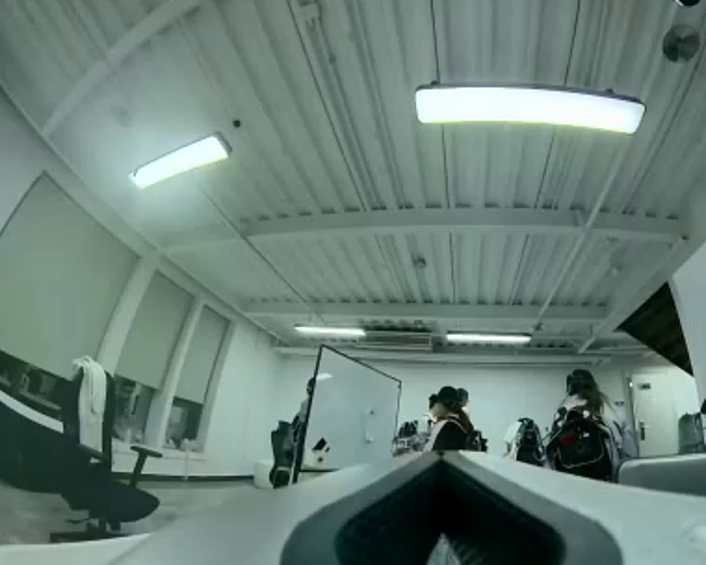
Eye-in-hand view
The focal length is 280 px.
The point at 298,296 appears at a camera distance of 4060 millimetres.
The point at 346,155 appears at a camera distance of 2002 millimetres.
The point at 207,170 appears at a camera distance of 2408 millimetres.
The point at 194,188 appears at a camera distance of 2651 millimetres.
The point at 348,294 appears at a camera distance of 3871 millimetres.
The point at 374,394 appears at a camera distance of 2378 millimetres.
